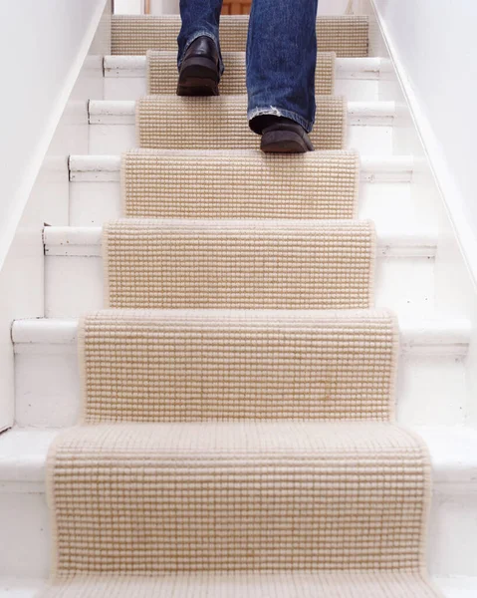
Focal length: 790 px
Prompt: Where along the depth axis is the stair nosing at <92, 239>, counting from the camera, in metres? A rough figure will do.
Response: Depth: 1.77 metres.

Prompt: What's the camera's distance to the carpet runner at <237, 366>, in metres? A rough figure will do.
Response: Around 1.60 metres.

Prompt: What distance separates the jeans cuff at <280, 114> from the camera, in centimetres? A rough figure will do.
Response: 194 centimetres or so.

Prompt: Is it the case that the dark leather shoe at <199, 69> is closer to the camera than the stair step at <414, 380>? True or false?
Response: False

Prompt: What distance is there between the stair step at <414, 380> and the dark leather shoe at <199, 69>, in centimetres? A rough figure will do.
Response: 104 centimetres

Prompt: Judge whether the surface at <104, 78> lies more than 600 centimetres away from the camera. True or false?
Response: False

